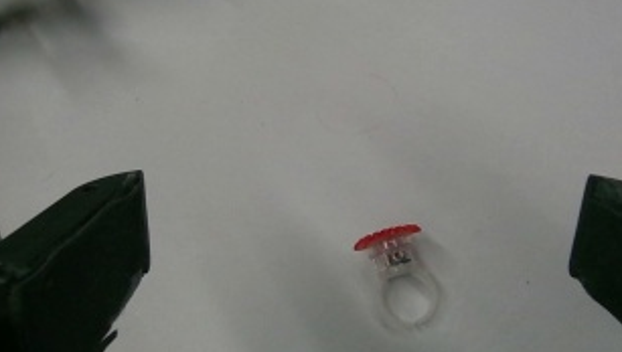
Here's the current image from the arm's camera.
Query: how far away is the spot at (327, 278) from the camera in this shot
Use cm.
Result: That's 16.6 centimeters.
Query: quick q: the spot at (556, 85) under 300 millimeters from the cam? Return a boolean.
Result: true
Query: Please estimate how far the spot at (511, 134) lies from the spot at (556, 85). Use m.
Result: Looks like 0.033 meters.
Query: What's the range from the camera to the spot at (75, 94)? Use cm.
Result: About 27.0 centimeters from the camera.
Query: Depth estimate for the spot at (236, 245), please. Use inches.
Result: Around 7.2 inches.
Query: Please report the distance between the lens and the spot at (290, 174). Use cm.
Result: Depth: 19.7 centimeters.
